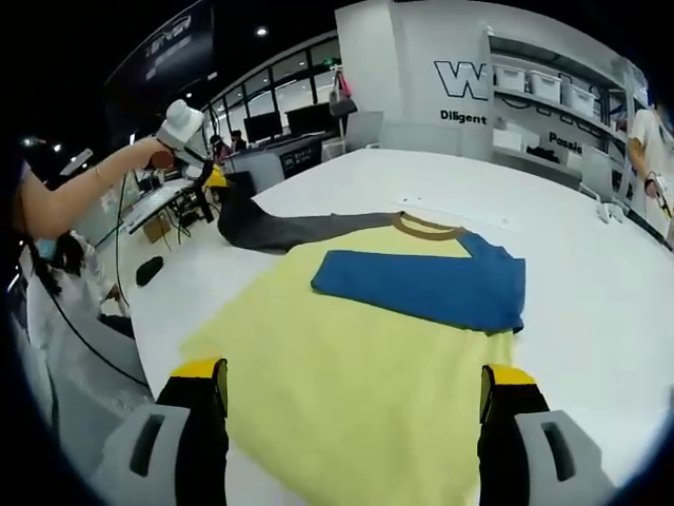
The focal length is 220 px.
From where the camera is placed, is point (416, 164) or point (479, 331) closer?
point (479, 331)

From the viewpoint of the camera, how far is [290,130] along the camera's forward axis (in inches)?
131.02

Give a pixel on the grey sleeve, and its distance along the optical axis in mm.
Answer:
(305, 228), 422 mm

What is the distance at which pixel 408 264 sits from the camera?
0.31m

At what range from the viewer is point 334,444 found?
144 mm

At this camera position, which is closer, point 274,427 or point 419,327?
point 274,427

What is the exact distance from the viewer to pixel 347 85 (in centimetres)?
198.0

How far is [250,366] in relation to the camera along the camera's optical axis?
0.21 meters

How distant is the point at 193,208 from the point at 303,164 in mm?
2514

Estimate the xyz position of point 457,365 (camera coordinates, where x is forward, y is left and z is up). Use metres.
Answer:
(0.184, -0.107, -0.100)

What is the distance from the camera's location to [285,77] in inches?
114.50

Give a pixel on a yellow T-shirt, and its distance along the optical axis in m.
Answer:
(358, 358), 0.210 m

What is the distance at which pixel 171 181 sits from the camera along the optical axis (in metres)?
0.58

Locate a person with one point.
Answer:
(651,148)

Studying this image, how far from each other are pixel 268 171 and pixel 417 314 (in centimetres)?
230.8

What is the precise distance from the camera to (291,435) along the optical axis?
0.15 metres

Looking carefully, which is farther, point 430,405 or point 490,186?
point 490,186

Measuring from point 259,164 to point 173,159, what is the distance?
84.27 inches

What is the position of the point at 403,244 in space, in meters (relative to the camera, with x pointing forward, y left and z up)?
(0.348, -0.088, 0.032)

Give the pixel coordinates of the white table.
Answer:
(590, 306)

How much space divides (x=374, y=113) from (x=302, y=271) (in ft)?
7.35
